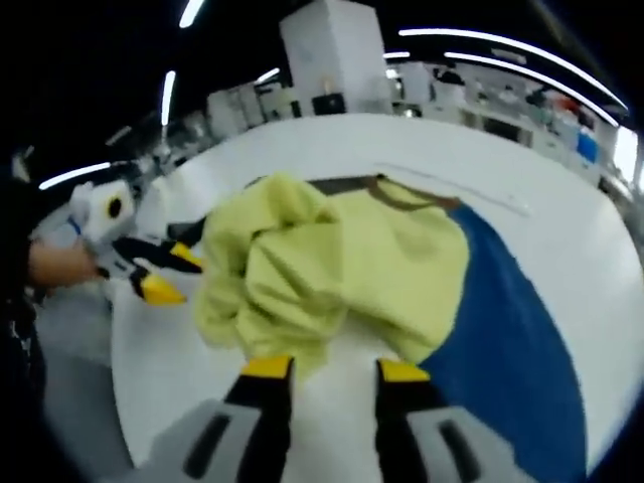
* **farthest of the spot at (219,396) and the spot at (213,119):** The spot at (213,119)
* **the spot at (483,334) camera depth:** 12.1 centimeters
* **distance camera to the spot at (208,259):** 14.7 centimeters
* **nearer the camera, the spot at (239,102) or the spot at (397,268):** The spot at (397,268)
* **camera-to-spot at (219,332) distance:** 16.0 centimeters
